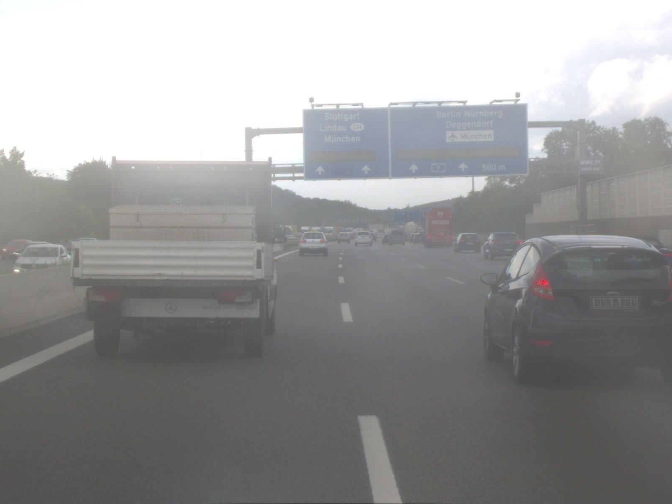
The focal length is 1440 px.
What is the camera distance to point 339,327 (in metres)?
22.9

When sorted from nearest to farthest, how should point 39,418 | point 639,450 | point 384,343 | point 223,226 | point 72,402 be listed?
point 639,450 → point 39,418 → point 72,402 → point 223,226 → point 384,343

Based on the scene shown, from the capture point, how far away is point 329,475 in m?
9.03

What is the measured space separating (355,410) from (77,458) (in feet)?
10.5

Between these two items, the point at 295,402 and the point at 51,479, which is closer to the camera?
the point at 51,479

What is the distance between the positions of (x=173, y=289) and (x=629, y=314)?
4.37 metres

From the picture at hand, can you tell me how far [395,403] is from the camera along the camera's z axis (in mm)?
12726

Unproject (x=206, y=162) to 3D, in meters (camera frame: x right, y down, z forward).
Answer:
(-1.49, -1.03, 16.59)

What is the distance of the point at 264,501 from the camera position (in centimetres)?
808

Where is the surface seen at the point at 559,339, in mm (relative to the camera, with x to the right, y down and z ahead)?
(1871, 732, 12077)

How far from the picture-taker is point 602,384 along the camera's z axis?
12098mm

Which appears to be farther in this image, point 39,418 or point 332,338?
point 332,338

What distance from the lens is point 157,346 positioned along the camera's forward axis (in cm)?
1503

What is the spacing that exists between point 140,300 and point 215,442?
17.9 ft

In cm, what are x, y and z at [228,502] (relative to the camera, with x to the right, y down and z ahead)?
(-61, 142, 820)

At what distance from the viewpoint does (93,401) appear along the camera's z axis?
13.0m

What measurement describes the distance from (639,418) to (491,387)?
7.99 feet

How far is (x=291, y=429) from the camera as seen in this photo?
36.6ft

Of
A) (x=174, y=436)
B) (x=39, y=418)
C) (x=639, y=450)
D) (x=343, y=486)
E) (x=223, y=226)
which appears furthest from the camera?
(x=223, y=226)

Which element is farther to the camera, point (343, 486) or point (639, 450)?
point (639, 450)

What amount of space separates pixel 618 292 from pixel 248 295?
366 centimetres

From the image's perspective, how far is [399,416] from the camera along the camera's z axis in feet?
38.9

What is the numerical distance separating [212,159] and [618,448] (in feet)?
25.1
